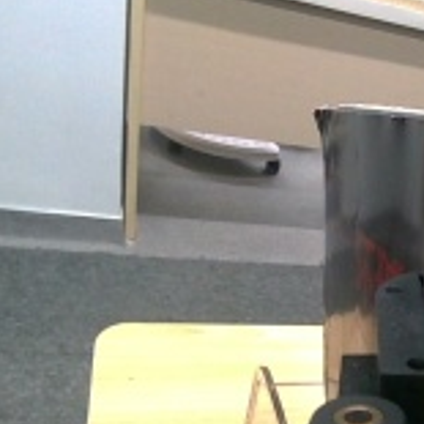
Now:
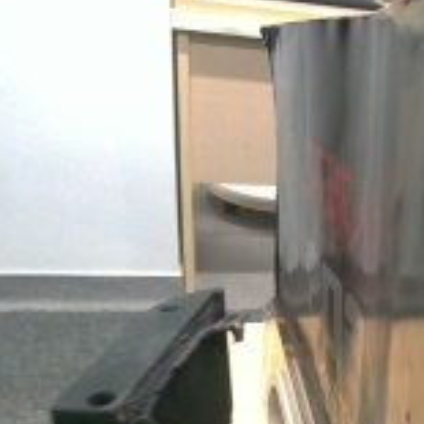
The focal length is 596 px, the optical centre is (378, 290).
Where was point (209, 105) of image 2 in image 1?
[163, 45]
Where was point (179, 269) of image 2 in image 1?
[119, 212]
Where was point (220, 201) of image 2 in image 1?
[166, 140]
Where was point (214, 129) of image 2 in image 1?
[167, 72]
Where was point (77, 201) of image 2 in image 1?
[13, 132]
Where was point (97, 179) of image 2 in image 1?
[36, 111]
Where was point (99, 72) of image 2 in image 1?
out of view
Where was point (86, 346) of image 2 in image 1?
[17, 285]
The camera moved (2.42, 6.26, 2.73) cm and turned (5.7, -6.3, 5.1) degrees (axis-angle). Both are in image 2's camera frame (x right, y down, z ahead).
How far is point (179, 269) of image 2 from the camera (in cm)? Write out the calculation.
Match in image 1: (119, 212)
Lens distortion: small
Without the rotation = (119, 212) rotated by (-5.7, 6.3, -5.1) degrees = (192, 293)
Shift in y = 293 - 269 = 24 px
Pixels from centre = 293 - 290 = 3 px
Depth = (focal length * move down - pixels from centre * move ahead) / shift = (596 * 6.26 - 3 * 2.73) / 24 = (3730.96 - 8.19) / 24 = 3722.77 / 24 = 155.1 cm
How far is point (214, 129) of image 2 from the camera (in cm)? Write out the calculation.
Match in image 1: (167, 72)
Lens distortion: small
Without the rotation = (167, 72) rotated by (-5.7, 6.3, -5.1) degrees = (228, 158)
Shift in y = 158 - 129 = 29 px
Pixels from centre = 158 - 290 = -132 px
Depth = (focal length * move down - pixels from centre * move ahead) / shift = (596 * 6.26 - (-132) * 2.73) / 29 = (3730.96 - (-360.36)) / 29 = 4091.32 / 29 = 141.1 cm
